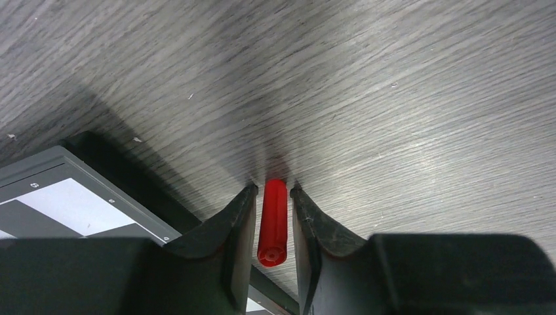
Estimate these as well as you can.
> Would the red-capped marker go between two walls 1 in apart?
Yes
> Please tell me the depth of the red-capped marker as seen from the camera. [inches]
4.6
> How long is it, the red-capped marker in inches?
1.6
